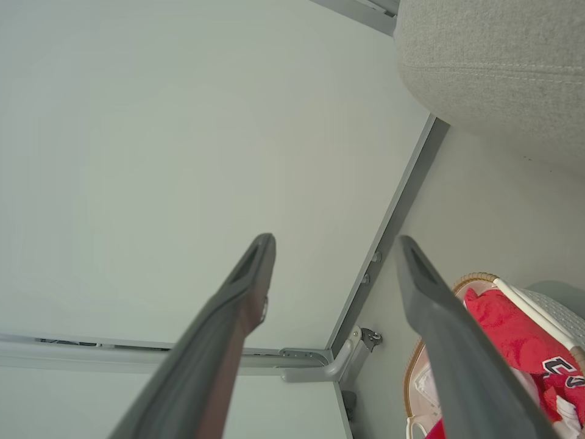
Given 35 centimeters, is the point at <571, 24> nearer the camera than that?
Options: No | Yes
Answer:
Yes
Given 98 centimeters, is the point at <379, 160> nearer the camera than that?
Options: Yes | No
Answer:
Yes
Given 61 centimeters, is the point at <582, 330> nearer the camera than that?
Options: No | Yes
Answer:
Yes
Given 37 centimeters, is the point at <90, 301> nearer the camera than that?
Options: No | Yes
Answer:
No
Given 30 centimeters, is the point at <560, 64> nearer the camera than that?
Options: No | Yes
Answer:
Yes
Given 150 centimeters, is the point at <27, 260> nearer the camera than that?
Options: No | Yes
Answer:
Yes
